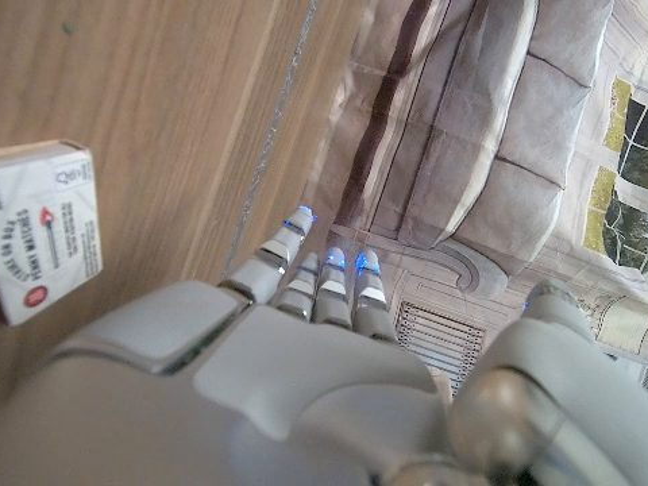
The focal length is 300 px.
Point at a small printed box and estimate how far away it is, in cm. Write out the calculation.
Pixel: (29, 222)
Opposite edges: (9, 148), (33, 315)
Size in pixels = sqrt((33 - 9)^2 + (315 - 148)^2) = 169 px
Real size ≈ 5.3 cm
Depth = focal length * real size / size in pixels = 300 * 5.3 / 169 = 9.4 cm
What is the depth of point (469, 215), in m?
0.53
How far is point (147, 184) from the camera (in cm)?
15.9
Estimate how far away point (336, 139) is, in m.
0.56
